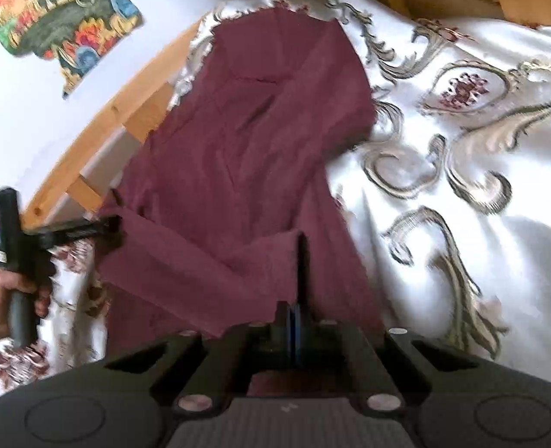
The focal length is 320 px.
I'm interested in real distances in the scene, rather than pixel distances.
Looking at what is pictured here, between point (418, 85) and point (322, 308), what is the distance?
18.7cm

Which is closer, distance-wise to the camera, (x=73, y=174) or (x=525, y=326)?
(x=525, y=326)

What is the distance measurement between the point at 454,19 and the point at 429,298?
284 millimetres

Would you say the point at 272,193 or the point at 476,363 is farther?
the point at 272,193

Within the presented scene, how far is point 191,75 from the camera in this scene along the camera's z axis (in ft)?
1.512

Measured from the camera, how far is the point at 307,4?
1.170 feet

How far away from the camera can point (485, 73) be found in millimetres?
156

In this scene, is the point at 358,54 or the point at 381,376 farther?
the point at 358,54

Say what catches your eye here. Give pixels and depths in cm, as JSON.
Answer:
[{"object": "garment", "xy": [243, 167], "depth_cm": 30.2}]

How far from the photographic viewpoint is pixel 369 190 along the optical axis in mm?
172

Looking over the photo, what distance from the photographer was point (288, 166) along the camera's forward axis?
9.47 inches

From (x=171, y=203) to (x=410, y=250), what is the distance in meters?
0.314

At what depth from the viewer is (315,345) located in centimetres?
9.5

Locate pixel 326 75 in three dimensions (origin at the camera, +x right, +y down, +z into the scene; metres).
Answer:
(0.047, -0.142, 0.279)

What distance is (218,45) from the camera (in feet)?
1.304

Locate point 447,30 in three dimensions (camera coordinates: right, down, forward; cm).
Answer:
(14.6, -17.0, 21.1)

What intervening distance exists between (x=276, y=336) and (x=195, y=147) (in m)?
0.329

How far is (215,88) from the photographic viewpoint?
383 mm
